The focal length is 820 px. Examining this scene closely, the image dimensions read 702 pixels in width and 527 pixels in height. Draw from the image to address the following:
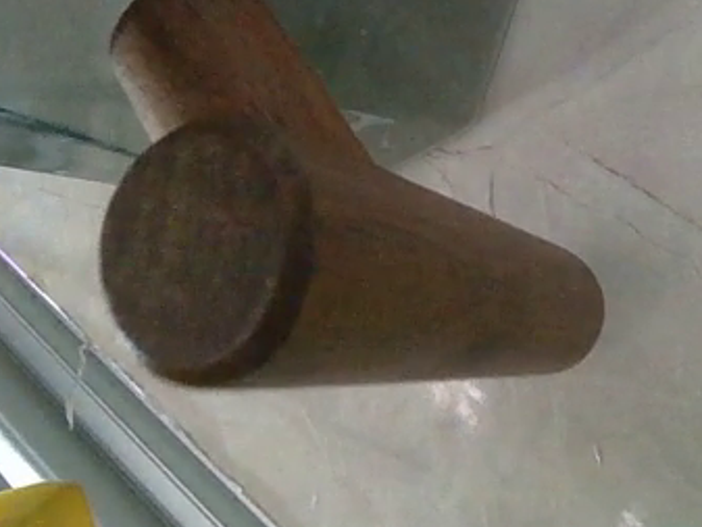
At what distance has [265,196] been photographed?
2.08 inches

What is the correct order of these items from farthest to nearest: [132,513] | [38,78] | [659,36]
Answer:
1. [132,513]
2. [659,36]
3. [38,78]

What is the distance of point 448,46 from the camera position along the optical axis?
12.7 centimetres

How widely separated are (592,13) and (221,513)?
0.121 m

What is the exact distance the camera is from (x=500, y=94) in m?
0.141

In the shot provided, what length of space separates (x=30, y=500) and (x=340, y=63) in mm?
64

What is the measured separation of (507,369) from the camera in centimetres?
9.7

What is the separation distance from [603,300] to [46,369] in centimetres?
13.5

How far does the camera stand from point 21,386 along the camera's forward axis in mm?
204

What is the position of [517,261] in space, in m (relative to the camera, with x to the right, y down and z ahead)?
(0.018, 0.000, 0.089)

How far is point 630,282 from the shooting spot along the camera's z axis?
0.130 meters

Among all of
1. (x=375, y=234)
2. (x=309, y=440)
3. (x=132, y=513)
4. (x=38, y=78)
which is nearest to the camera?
(x=375, y=234)

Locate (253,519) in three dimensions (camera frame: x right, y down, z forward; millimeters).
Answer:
(-19, 51, 169)

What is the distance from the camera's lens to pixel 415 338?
2.69 inches

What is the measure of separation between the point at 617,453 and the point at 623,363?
0.015m

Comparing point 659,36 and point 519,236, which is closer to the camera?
point 519,236

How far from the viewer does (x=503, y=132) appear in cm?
14.1

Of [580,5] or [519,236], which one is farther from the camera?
[580,5]

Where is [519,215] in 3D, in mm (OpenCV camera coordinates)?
(29, -8, 140)

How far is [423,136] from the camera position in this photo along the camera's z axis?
141mm

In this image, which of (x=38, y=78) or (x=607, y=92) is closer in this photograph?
(x=38, y=78)

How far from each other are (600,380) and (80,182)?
0.126 metres
